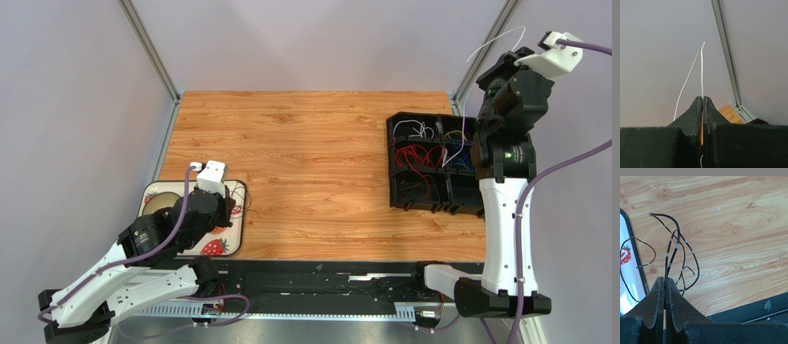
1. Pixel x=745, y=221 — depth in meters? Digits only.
0.443
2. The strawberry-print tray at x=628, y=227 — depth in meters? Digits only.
0.358
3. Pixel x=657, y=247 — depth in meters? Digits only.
0.381
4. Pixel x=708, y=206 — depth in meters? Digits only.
0.426
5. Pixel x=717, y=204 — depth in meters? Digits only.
0.432
